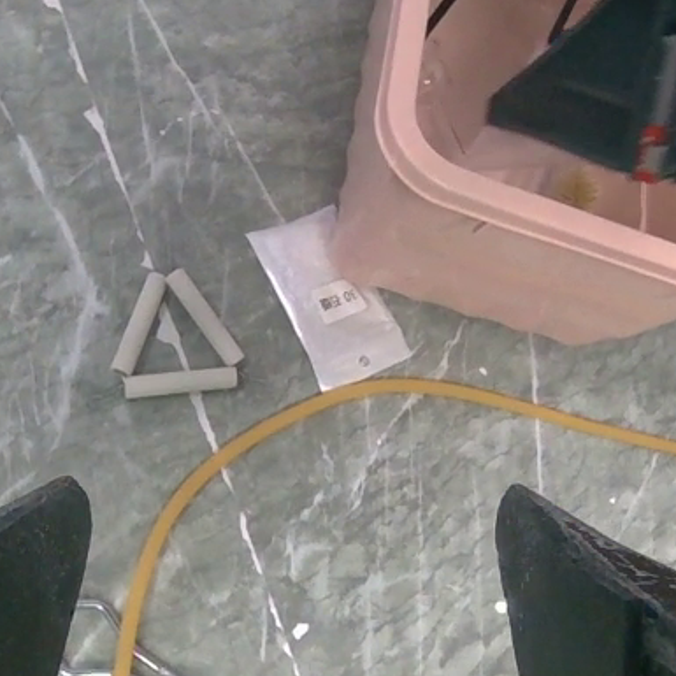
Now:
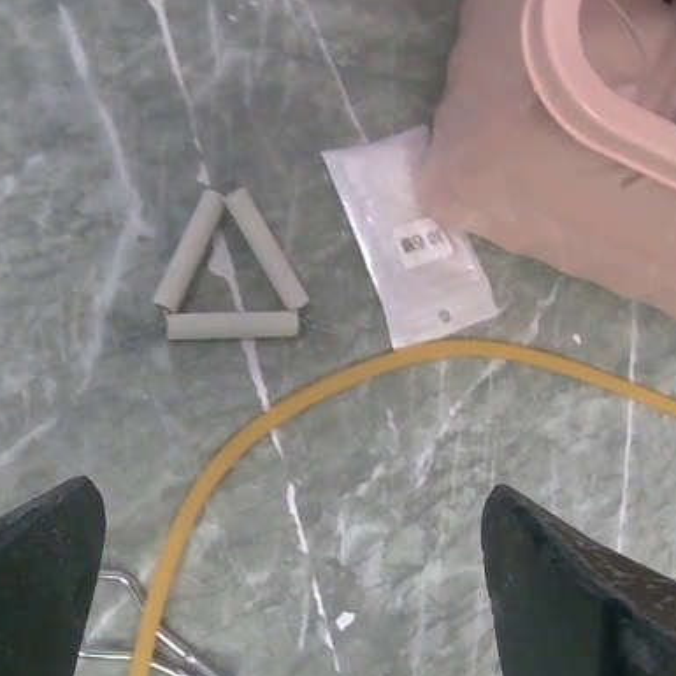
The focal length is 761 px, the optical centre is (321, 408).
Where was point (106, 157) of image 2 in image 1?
[64, 253]
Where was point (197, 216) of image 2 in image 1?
[144, 295]
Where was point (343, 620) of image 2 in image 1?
[298, 630]
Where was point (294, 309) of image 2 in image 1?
[232, 365]
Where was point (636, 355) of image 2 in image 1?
[537, 381]
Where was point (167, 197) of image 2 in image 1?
[118, 281]
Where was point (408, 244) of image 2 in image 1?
[326, 303]
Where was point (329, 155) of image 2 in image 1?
[252, 235]
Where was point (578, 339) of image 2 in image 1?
[484, 371]
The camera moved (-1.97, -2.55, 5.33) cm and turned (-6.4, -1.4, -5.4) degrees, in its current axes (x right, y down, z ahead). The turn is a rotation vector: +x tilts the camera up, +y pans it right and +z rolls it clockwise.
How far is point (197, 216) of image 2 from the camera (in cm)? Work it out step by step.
Match in image 1: (144, 295)
Lens distortion: small
With the camera's turn undone = (144, 295) rotated by (6.4, 1.4, 5.4) degrees = (175, 191)
Shift in y = 191 - 216 = -25 px
Pixels from centre = 191 - 408 = -217 px
Depth = (focal length × move down - pixels from centre × move ahead) / shift = (761 × (-2.55) - (-217) × 5.33) / (-25) = (-1940.55 - (-1156.61)) / (-25) = -783.94 / (-25) = 31.4 cm
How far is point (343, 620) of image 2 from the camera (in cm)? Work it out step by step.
Match in image 1: (298, 630)
Lens distortion: small
With the camera's turn undone = (298, 630) rotated by (6.4, 1.4, 5.4) degrees = (301, 538)
Shift in y = 538 - 620 = -82 px
Pixels from centre = 538 - 408 = 130 px
Depth = (focal length × move down - pixels from centre × move ahead) / shift = (761 × (-2.55) - 130 × 5.33) / (-82) = (-1940.55 - 692.9) / (-82) = -2633.45 / (-82) = 32.1 cm
